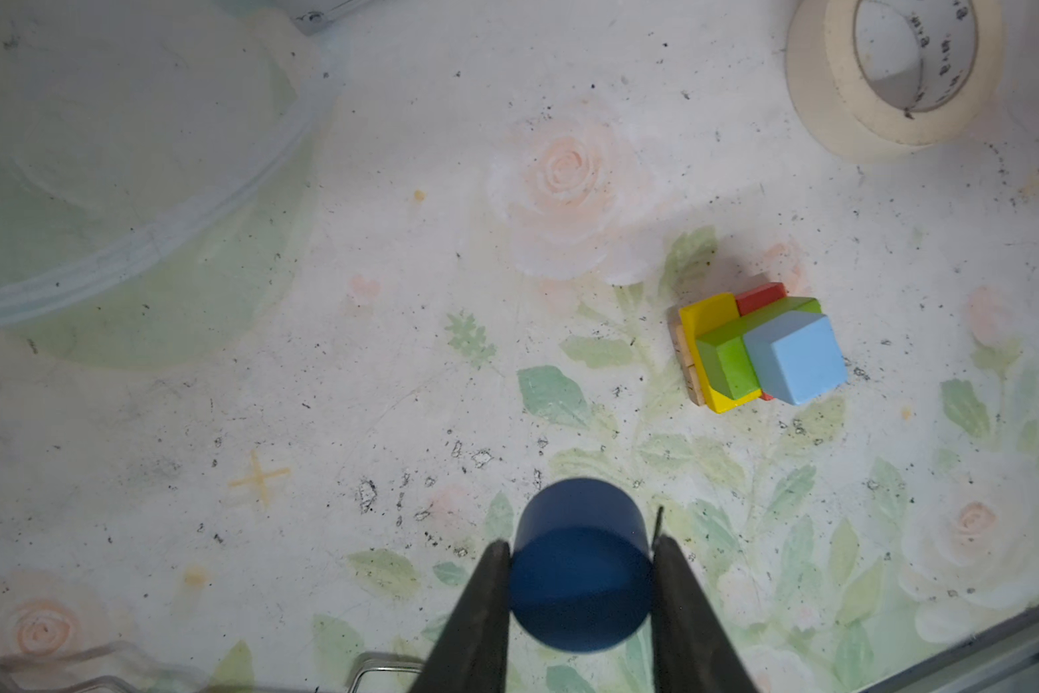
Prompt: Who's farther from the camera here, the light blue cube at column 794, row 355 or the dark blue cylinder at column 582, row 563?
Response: The light blue cube.

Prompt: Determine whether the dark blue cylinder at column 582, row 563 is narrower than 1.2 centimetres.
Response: Nope.

